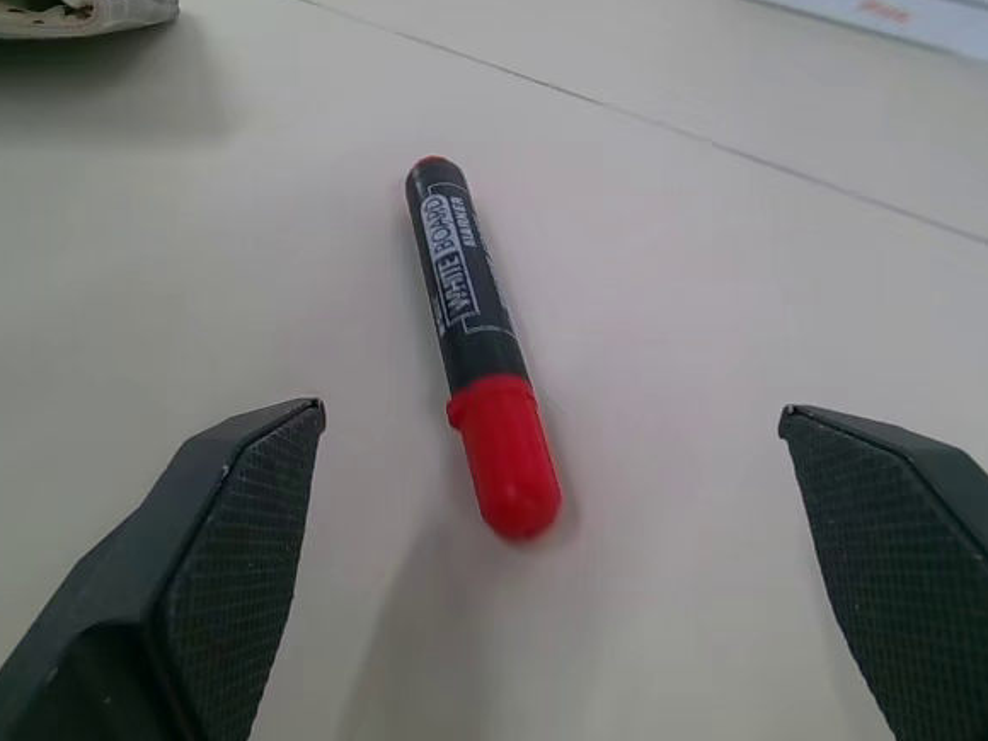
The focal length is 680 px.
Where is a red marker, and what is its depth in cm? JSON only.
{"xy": [491, 404], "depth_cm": 13.5}
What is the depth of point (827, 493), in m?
0.088
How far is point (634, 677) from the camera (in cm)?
11.3
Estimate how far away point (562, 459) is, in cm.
14.6
